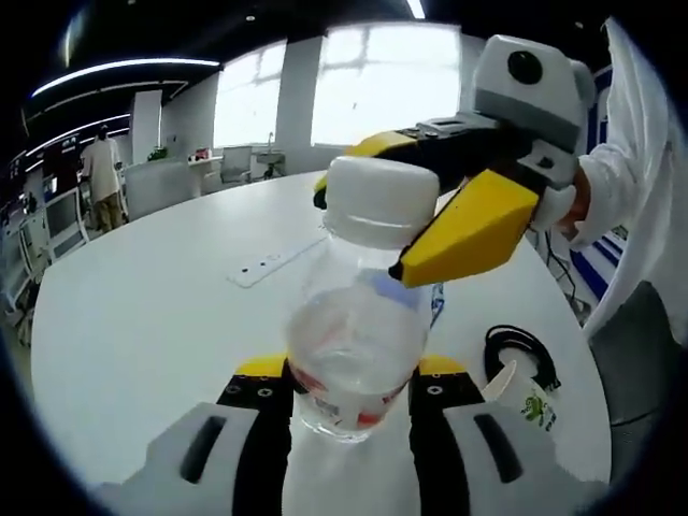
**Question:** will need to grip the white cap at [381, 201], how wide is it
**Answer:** About 3.0 centimeters.

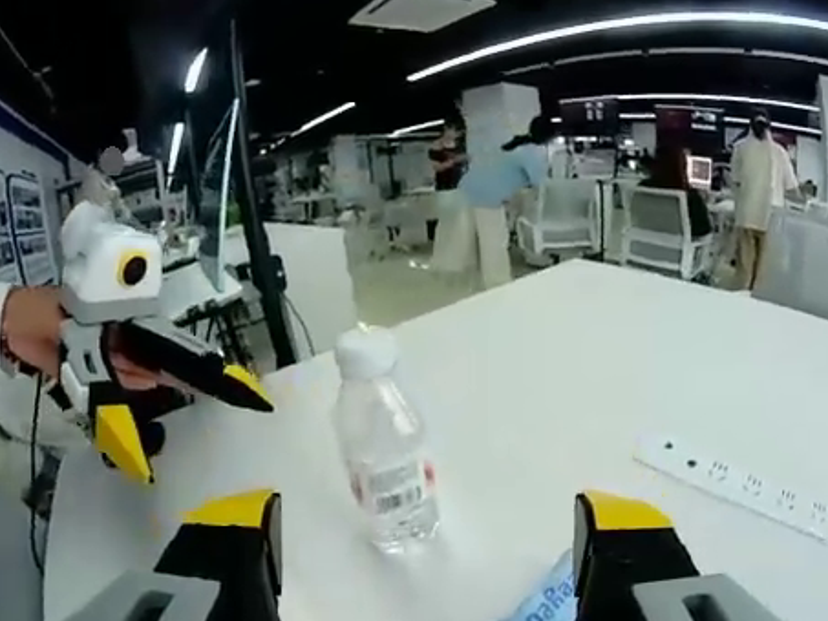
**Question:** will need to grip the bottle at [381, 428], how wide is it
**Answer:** About 4.8 centimeters.

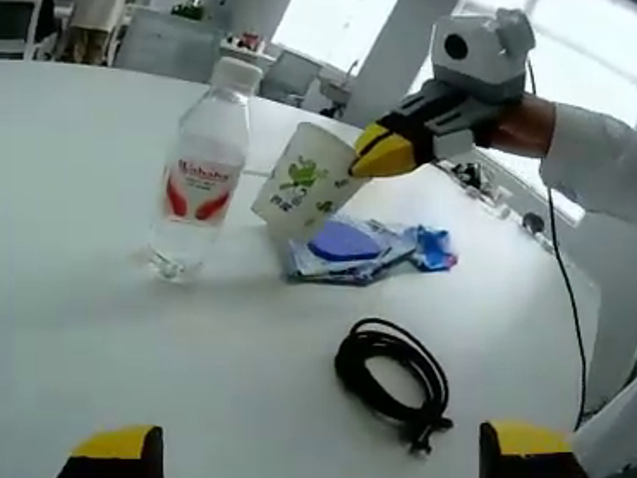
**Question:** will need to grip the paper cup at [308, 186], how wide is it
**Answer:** About 5.8 centimeters.

